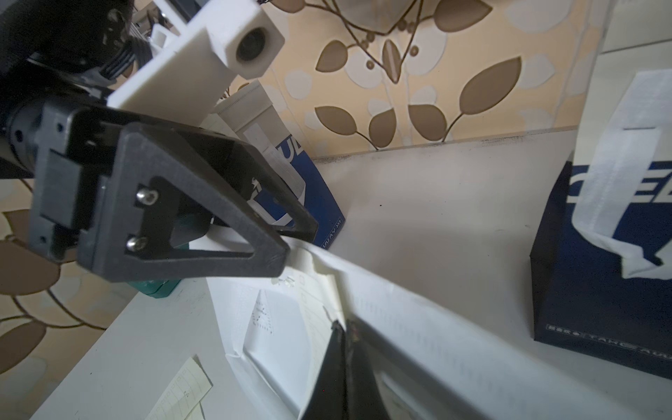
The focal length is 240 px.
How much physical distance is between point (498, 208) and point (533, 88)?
23.9cm

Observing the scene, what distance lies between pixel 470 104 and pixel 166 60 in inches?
20.14

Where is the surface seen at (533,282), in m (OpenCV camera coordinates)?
(0.222, 0.083, 0.272)

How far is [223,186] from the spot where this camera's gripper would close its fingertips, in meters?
0.083

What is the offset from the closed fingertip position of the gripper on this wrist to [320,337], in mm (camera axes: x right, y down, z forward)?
(-10, 4, 9)

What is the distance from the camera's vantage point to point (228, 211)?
0.351 feet

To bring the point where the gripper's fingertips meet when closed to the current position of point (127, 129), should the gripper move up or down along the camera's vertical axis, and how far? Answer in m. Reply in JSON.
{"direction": "up", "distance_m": 0.080}

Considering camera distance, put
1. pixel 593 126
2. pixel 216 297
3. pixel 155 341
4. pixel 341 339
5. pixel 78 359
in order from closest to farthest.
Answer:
pixel 341 339
pixel 593 126
pixel 216 297
pixel 155 341
pixel 78 359

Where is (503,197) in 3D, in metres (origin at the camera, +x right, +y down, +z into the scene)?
(0.256, -0.011, 0.372)

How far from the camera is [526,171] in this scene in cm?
38.9

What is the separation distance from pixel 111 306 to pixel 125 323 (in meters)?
0.101

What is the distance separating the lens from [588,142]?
157 millimetres

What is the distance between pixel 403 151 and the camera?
0.548 metres

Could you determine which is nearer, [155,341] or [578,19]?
[578,19]

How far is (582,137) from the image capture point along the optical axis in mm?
157

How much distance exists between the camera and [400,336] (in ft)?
0.290

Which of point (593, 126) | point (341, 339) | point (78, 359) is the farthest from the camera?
point (78, 359)

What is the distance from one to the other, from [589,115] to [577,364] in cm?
21.9

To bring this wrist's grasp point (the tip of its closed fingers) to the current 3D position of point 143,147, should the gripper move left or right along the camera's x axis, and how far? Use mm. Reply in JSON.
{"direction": "left", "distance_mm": 83}

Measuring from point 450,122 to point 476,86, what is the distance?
76 mm

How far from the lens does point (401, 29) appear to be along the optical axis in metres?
0.423

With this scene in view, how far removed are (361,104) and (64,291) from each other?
0.747 metres

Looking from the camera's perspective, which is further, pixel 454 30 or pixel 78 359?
pixel 78 359

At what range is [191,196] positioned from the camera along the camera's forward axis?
4.07 inches

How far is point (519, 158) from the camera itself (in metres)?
0.415

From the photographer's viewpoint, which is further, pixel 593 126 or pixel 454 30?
pixel 454 30

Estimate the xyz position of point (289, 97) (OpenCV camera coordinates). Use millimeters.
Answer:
(-127, -244, 572)
